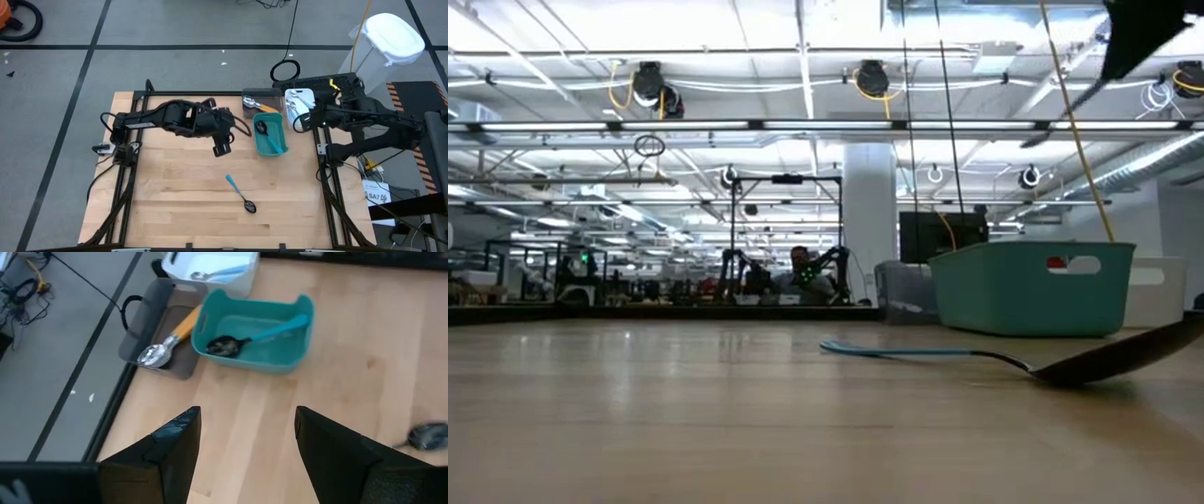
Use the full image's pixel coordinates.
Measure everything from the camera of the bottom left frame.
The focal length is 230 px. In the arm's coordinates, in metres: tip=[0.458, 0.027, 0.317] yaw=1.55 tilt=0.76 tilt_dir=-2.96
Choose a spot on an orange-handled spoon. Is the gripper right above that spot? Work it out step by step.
Orange-handled spoon: pixel (171, 337)
Going straight down, the gripper lands at: (265, 458)
Offset right in the picture ≈ -0.188 m
Offset up in the picture ≈ 0.253 m
Picture right, in the arm's axes = (cos(yaw), sin(yaw)) = (cos(1.55), sin(1.55)) = (0.021, 1.000)
Picture up, in the arm's axes = (-sin(yaw), cos(yaw)) = (-1.000, 0.021)
Move = offset right × picture right + offset up × picture up = -0.188 × (0.021, 1.000) + 0.253 × (-1.000, 0.021) = (-0.257, -0.183) m
Goal = tip + move = (0.458, 0.027) + (-0.257, -0.183) = (0.201, -0.156) m
Length of the move = √((-0.257)² + (-0.183)²) = 0.315 m
Lined up (within 0.02 m)? 0.315 ≥ 0.02, so no
